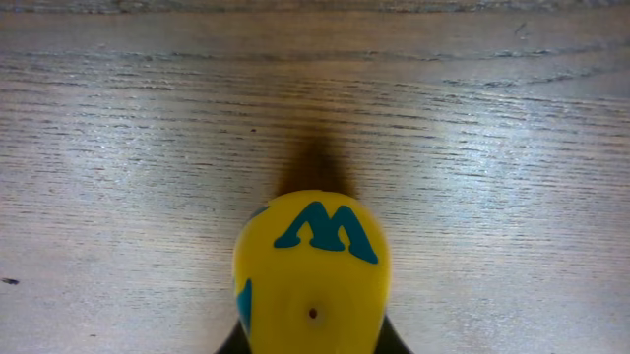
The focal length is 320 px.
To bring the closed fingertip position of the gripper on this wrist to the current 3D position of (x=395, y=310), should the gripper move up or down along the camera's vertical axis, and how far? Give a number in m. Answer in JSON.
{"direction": "down", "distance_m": 0.029}

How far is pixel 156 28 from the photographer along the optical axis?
0.07 meters

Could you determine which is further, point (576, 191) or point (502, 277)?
point (502, 277)

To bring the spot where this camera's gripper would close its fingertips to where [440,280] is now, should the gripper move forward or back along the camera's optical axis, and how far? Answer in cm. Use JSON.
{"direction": "forward", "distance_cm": 3.7}

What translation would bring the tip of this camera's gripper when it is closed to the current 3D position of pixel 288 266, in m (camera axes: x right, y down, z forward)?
(-0.005, -0.013, -0.023)

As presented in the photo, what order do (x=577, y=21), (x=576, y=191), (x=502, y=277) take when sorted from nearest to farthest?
(x=577, y=21) < (x=576, y=191) < (x=502, y=277)

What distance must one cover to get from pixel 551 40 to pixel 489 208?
0.174ft

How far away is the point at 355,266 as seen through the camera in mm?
74

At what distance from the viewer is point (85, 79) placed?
74mm

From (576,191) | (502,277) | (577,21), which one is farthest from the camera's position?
(502,277)

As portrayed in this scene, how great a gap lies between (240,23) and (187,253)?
0.09m

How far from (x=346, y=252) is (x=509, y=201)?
0.196 feet

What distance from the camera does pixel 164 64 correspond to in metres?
0.07

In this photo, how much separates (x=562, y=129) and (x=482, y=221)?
0.04 meters

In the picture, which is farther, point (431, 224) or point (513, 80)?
point (431, 224)

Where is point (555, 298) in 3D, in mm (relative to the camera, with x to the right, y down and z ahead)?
(107, 54, 142)

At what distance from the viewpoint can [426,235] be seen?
11.2 centimetres

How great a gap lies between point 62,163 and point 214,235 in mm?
49

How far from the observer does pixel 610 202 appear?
0.325 feet

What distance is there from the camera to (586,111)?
0.255 feet

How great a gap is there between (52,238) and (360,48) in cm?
12.6

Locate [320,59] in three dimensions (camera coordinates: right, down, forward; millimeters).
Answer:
(1, -26, 70)

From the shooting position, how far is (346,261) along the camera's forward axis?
7.4 cm

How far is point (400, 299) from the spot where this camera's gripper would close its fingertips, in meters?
0.07

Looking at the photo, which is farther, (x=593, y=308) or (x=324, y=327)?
(x=593, y=308)

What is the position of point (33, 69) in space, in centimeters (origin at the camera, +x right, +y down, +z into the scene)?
(-6.4, -2.5, 7.2)

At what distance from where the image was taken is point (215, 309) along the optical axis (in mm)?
152
